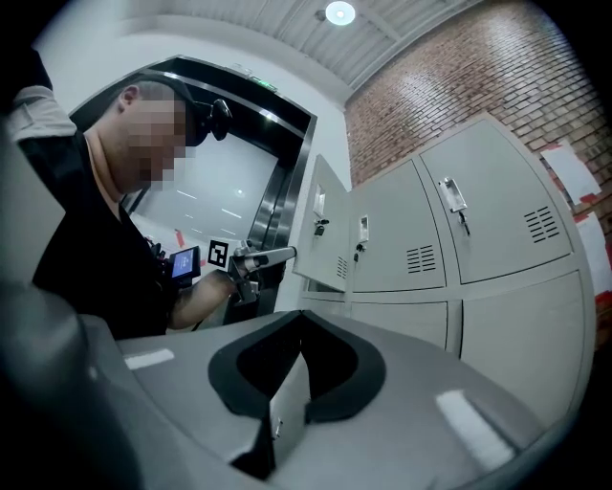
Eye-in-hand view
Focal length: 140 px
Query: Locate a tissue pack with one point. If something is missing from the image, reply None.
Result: None
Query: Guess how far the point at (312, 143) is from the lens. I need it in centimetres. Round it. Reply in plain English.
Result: The z-distance from the camera to the point at (312, 143) is 121 centimetres.
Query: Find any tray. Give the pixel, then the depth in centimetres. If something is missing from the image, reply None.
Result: None
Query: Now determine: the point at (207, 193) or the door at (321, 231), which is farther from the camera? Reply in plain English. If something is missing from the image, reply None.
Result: Of the pair the point at (207, 193) and the door at (321, 231), the one farther out is the point at (207, 193).
